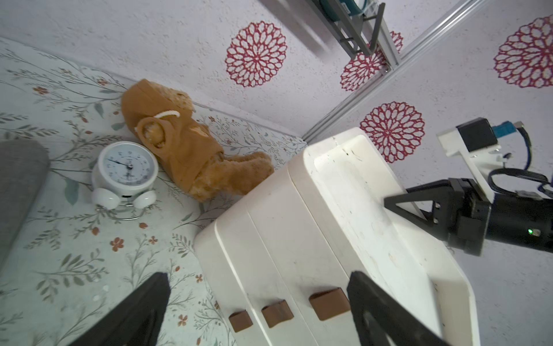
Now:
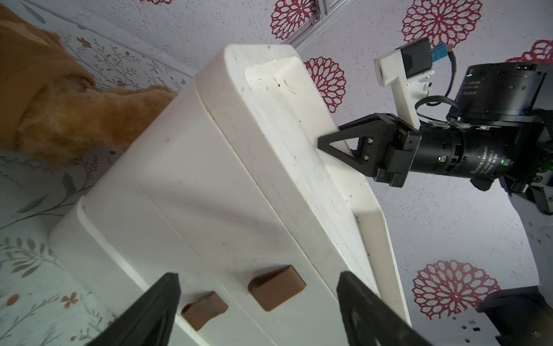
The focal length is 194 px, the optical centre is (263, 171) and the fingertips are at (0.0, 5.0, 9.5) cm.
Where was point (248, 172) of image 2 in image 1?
[312, 218]
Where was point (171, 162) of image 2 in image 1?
[270, 205]
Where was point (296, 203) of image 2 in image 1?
[342, 240]
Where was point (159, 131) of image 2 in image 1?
[264, 188]
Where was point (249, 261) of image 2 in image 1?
[311, 279]
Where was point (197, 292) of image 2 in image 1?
[273, 298]
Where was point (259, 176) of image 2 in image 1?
[319, 221]
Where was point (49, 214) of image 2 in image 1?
[193, 224]
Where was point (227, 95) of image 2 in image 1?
[303, 175]
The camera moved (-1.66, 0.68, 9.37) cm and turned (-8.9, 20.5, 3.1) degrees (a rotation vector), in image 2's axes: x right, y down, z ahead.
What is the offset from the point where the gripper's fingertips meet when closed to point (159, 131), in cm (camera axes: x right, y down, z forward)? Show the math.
In image 1: (264, 188)
Lens distortion: small
Corrected for the turn = (264, 188) rotated by (8.9, -20.5, -3.1) degrees = (192, 160)
Disparity in x = 192 − 159 = 33 px
Pixels from centre = 192 − 263 = -71 px
Depth = (focal length × move right − pixels from centre × move ahead) / disparity = (194 × (-1.66) − (-71) × 9.37) / 33 = (-322.04 − (-665.27)) / 33 = 343.23 / 33 = 10.4 cm
Right of the camera = (x − centre x) × depth / focal length = (159 − 263) × 10.4 / 194 = -5.6 cm
Down from the camera = (y − centre y) × depth / focal length = (131 − 171) × 10.4 / 194 = -2.1 cm
From the fingertips = (right, down, depth) − fingertips = (-5.6, -2.1, 10.4) − (0.0, 5.0, 9.5) = (-5.6, -7.1, 0.9) cm
Would the fingertips close on that exact spot? no
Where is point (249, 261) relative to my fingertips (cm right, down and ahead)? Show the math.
In image 1: (311, 279)
Lens distortion: small, but non-square pixels can throw off triangulation
Estimated depth ≈ 13.5 cm
Right of the camera ≈ -0.9 cm
Down from the camera ≈ 5.9 cm
From the fingertips = (right, down, depth) − fingertips = (-0.9, 5.9, 13.5) − (0.0, 5.0, 9.5) = (-0.9, 0.9, 4.0) cm
Would the fingertips close on that exact spot? no
